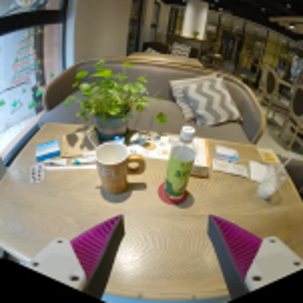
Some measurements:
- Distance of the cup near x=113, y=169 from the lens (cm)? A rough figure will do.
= 42
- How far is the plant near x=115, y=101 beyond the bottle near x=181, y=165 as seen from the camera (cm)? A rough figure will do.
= 15
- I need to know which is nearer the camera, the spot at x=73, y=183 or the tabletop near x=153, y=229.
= tabletop near x=153, y=229
